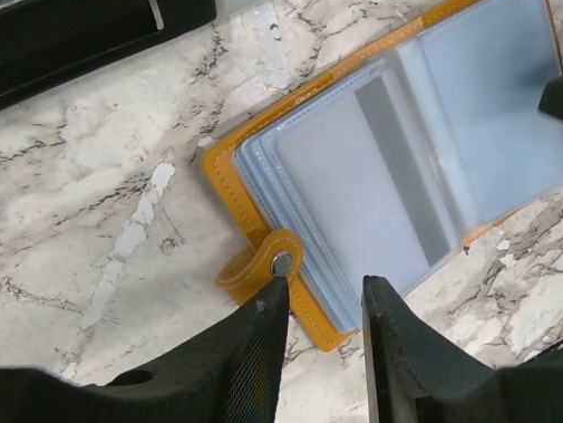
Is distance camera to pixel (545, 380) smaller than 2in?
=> Yes
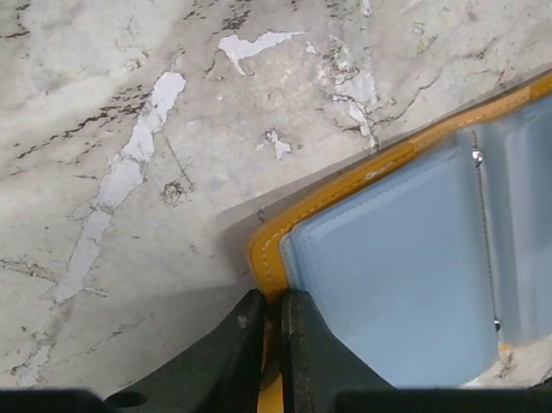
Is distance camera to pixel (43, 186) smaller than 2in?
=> No
